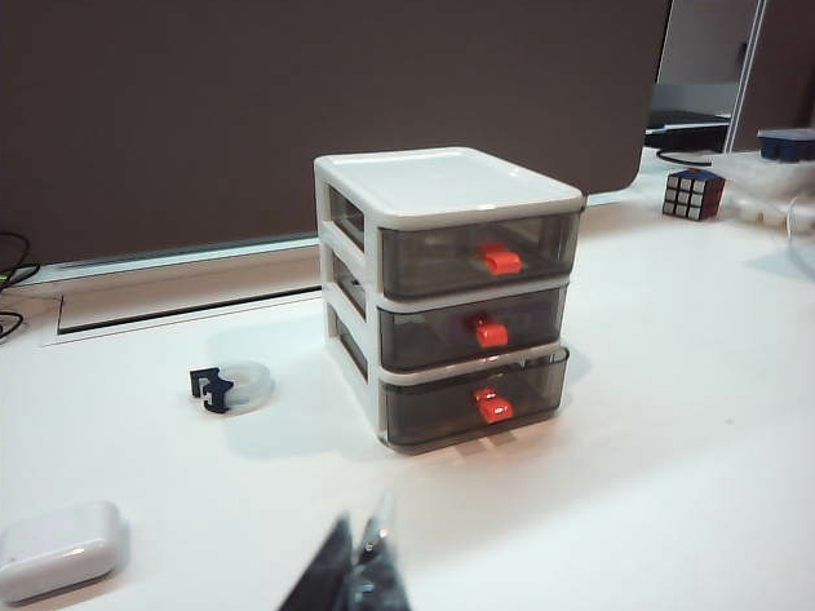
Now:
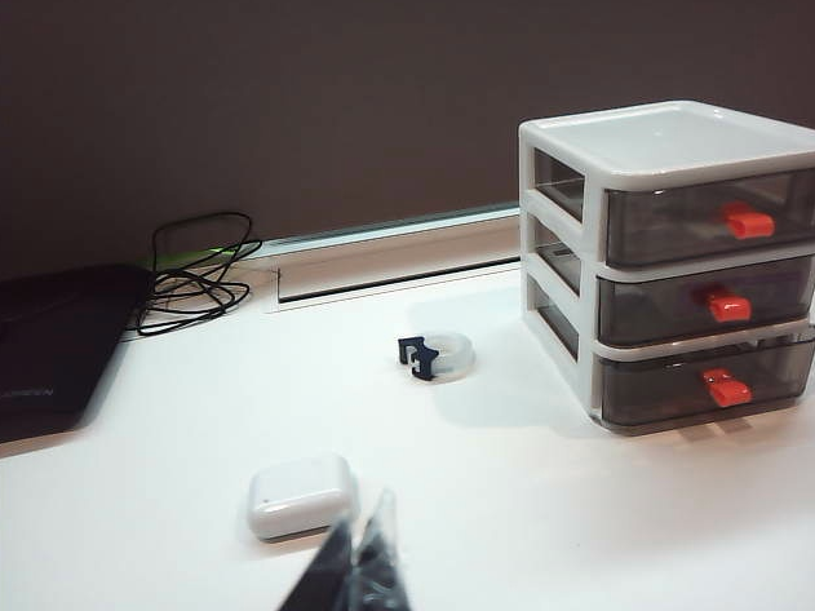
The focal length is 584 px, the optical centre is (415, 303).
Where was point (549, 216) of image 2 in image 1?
[340, 248]
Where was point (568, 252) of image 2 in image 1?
[358, 283]
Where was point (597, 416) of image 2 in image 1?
[384, 438]
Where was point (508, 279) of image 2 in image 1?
[311, 307]
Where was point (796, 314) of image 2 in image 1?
[549, 338]
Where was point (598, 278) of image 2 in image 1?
[378, 308]
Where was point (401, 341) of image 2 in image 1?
[193, 373]
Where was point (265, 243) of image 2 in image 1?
[45, 267]
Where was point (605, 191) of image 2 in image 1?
[379, 229]
